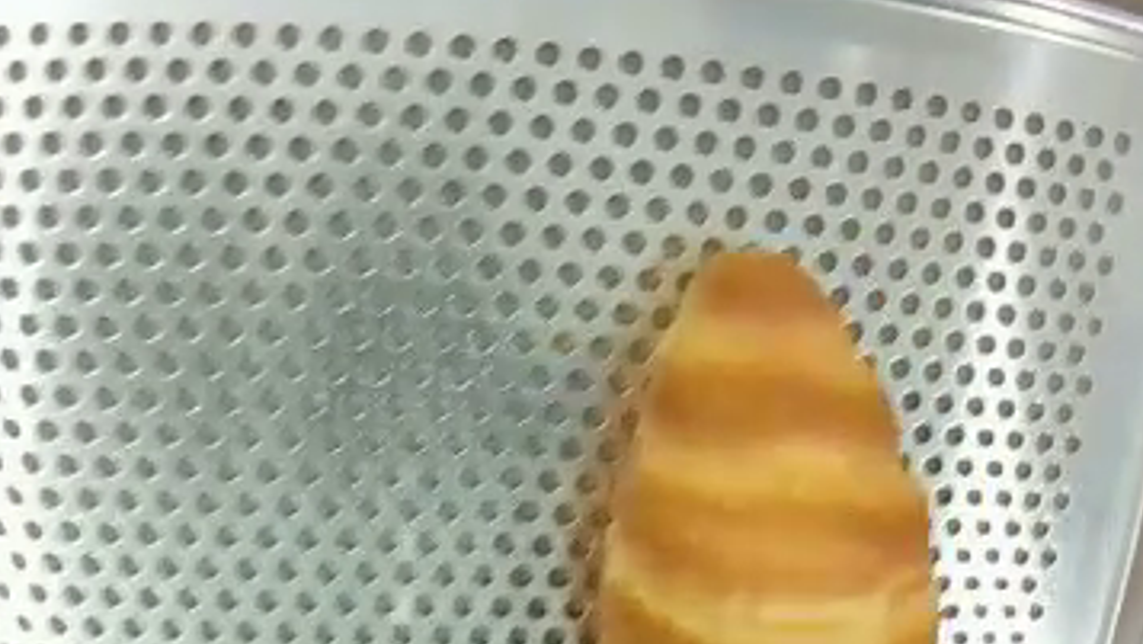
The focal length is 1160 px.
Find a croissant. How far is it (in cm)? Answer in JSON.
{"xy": [760, 584], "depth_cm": 20.0}
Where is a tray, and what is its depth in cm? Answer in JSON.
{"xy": [30, 331], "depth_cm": 21.2}
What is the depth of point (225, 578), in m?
0.230
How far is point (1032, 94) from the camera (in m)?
0.228
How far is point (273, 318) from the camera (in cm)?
22.0
